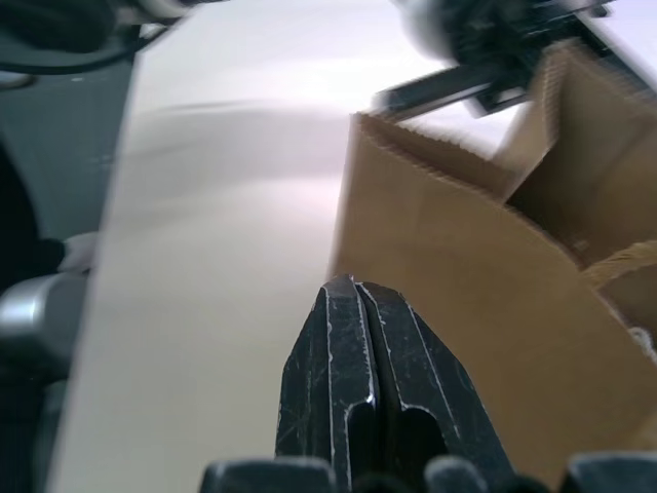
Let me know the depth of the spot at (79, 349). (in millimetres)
Looks like 211 millimetres.
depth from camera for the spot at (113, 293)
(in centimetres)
Somewhere near 22.9 centimetres.
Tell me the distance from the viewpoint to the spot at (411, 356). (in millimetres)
Depth: 64 millimetres.
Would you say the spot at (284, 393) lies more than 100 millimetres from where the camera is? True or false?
False.
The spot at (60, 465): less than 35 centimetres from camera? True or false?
True.
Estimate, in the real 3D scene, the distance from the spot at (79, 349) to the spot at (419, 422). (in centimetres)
roughly 21.1 centimetres
